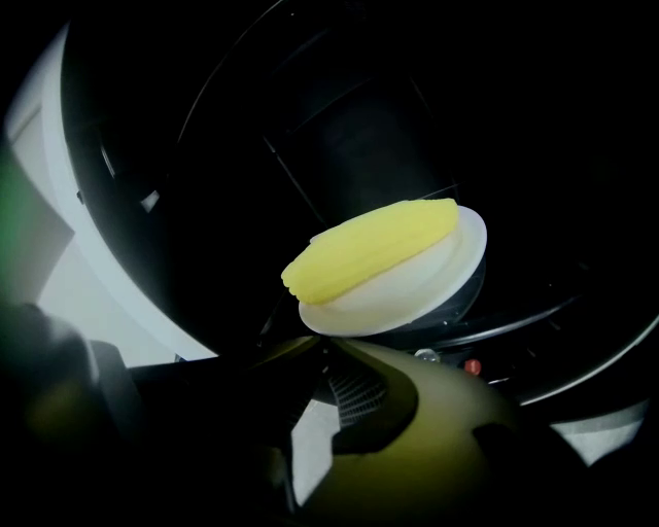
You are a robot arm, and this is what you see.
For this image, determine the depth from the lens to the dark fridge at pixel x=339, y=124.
Roughly 20.1 cm from the viewpoint.
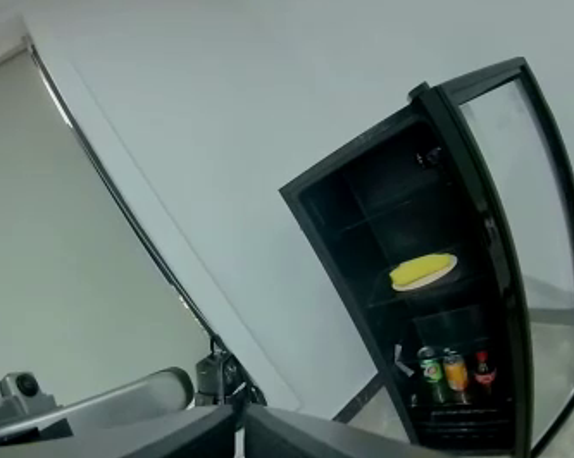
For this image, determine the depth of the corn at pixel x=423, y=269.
Roughly 63.1 cm from the viewpoint.
